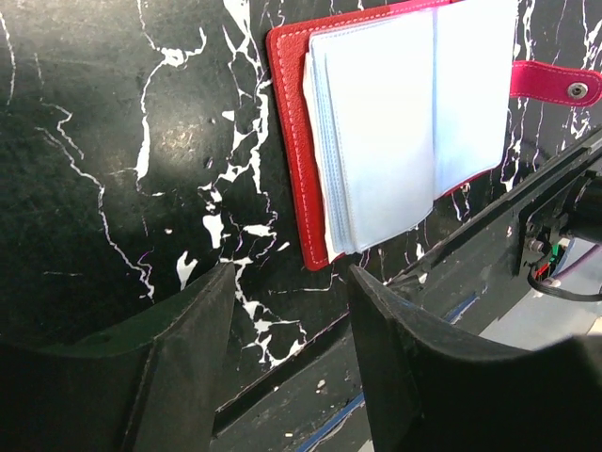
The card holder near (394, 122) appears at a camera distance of 162 mm.
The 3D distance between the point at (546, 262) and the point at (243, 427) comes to 344 mm.
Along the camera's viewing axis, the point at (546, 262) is 373 mm out.
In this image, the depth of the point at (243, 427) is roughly 195 mm.
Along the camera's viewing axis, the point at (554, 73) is 205 mm out.
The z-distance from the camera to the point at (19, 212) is 103 mm.
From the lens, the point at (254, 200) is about 147 mm away.
